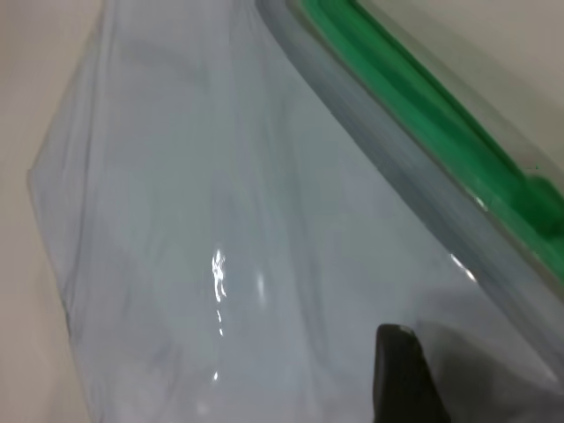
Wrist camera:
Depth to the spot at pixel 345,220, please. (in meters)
about 0.178 m
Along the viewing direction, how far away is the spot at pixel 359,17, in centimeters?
about 17.8 cm
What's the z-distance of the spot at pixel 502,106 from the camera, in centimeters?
about 14.3 cm
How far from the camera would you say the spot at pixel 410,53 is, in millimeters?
about 164 mm
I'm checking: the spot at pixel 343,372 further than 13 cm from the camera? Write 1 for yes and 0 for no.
1
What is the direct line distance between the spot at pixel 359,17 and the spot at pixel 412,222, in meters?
about 0.071 m
